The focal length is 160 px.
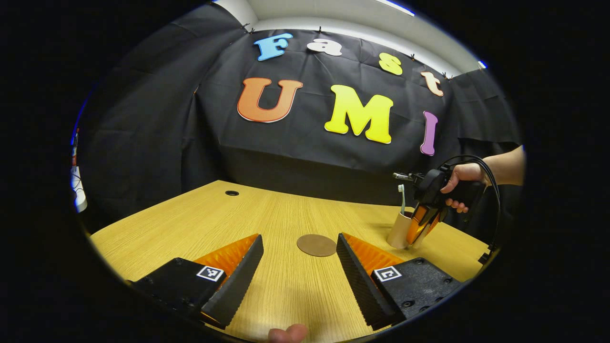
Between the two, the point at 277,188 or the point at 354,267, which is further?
the point at 277,188

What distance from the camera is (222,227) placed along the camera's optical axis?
0.280 metres

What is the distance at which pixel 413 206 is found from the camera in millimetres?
747

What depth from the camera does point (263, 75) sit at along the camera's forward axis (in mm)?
586

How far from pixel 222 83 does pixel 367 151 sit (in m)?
0.804

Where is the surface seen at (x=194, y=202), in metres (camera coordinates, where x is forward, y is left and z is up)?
(0.349, 0.312, -0.090)

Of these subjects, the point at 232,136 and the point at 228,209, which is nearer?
the point at 228,209

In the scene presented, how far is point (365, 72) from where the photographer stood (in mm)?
607

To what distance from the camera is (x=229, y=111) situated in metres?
0.585

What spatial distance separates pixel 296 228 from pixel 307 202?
0.797 ft

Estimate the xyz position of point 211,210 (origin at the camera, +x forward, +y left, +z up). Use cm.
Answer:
(34.1, 24.3, -10.6)

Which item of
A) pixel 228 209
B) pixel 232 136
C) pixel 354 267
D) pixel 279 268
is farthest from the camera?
pixel 232 136

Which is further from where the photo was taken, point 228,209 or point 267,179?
point 267,179

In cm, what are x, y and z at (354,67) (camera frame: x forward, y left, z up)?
(60.2, -27.9, 66.5)

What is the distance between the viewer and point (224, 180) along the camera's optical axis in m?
0.650

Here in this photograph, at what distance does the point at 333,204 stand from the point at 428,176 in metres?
0.443

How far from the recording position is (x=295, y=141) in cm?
63.5

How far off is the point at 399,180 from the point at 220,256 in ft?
2.733

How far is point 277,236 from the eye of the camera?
307 mm

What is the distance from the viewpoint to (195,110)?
1.735ft

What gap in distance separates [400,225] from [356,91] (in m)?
0.687

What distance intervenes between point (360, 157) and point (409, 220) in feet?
1.413

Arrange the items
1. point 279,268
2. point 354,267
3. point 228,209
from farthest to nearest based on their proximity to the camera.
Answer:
point 228,209
point 279,268
point 354,267
